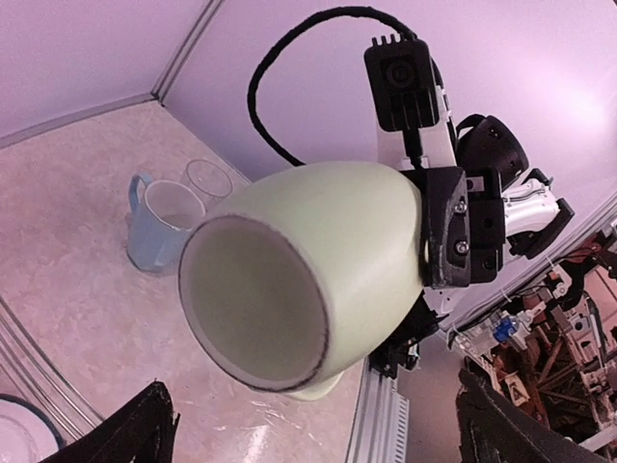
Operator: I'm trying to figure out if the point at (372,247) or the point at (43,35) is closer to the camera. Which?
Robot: the point at (372,247)
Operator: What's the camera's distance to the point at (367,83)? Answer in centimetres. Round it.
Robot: about 67 centimetres
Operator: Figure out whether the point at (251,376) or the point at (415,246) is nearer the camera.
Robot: the point at (251,376)
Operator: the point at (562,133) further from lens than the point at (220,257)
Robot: yep
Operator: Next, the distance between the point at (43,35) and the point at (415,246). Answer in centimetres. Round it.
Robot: about 54 centimetres
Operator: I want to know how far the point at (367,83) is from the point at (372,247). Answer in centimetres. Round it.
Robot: about 66 centimetres
